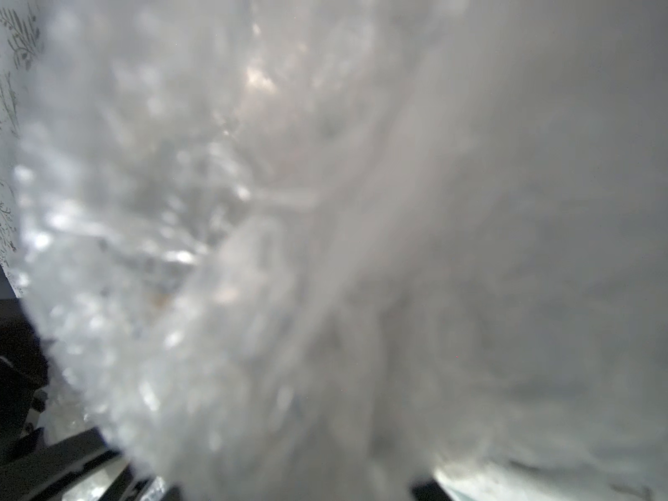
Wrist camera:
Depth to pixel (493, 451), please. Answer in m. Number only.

0.096

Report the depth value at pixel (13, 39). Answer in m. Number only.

0.154

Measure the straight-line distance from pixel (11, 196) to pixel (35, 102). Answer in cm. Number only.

18.1

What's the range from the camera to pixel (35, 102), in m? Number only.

0.142

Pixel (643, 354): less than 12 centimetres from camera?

yes

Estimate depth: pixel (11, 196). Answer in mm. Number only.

244

